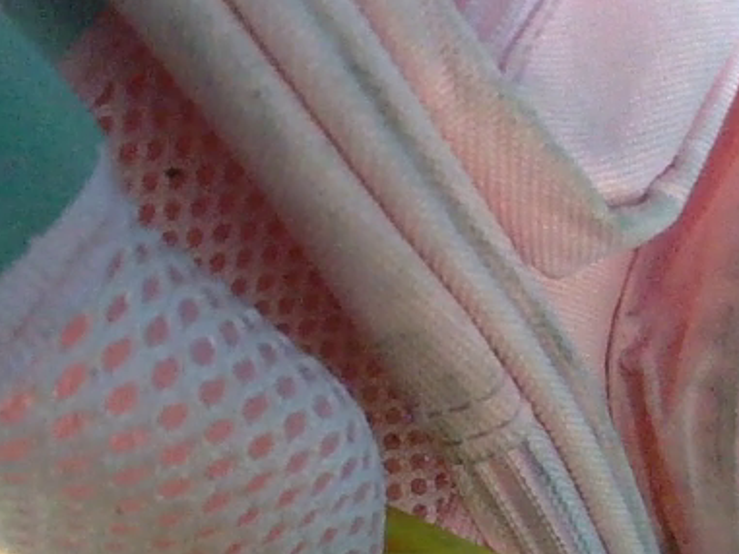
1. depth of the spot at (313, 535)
Depth: 6.0 centimeters.
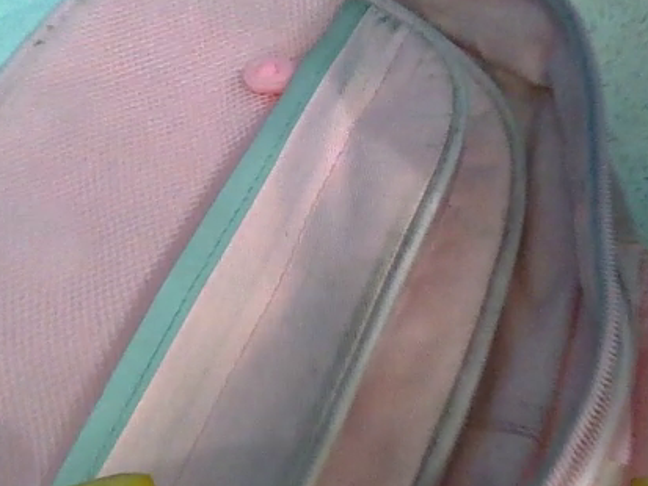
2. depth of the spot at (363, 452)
Depth: 16.0 centimeters.
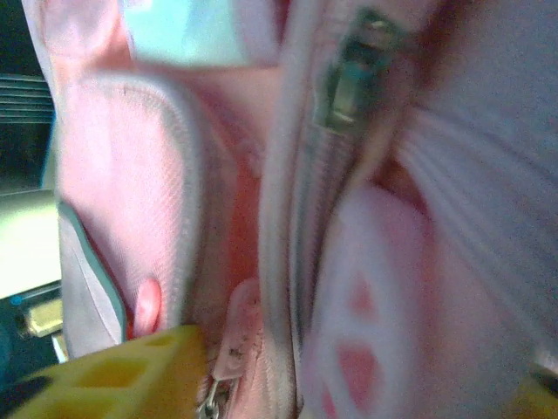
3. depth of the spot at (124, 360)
Depth: 7.2 centimeters.
